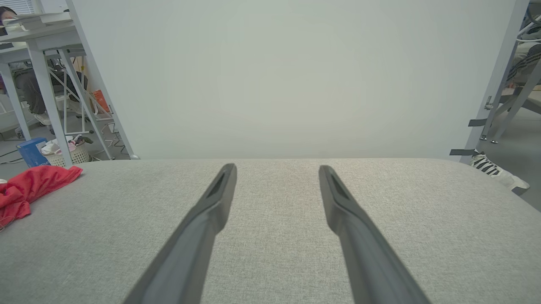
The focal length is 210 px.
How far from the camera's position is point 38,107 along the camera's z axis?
5.979 feet

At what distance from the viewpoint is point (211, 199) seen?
0.278 ft

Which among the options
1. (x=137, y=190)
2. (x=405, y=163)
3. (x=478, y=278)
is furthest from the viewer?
(x=405, y=163)

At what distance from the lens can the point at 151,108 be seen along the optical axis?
2.372 ft

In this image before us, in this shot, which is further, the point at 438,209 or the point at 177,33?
the point at 177,33

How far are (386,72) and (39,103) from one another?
2.785m

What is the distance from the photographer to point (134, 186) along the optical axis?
0.410 metres

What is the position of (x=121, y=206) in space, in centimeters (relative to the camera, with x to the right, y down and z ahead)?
(-26.1, 9.6, 35.8)

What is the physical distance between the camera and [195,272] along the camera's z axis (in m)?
0.063

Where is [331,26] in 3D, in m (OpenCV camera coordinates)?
(0.151, -0.308, 0.506)

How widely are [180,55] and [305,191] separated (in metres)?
0.546

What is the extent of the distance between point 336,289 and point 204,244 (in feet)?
0.668

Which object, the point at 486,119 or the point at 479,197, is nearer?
the point at 479,197

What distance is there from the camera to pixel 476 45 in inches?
18.35

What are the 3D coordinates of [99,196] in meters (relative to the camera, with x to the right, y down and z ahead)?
(-0.330, 0.086, 0.391)

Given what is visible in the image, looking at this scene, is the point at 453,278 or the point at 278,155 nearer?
the point at 453,278

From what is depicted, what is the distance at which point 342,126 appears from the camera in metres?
0.624

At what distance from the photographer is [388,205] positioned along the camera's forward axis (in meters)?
0.316

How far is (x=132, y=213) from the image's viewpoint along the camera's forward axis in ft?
1.108

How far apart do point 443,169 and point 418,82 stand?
25.0 centimetres

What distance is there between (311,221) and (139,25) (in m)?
0.712

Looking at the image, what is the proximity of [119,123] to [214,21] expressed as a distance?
1.795 feet

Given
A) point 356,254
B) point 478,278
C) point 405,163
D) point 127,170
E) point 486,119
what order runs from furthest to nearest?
1. point 486,119
2. point 127,170
3. point 405,163
4. point 478,278
5. point 356,254
